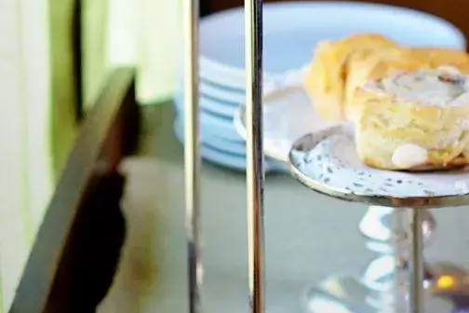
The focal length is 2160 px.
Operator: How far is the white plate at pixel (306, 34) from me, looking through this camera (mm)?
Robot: 1666 mm.
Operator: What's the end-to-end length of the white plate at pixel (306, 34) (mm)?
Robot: Best guess, 192 mm.
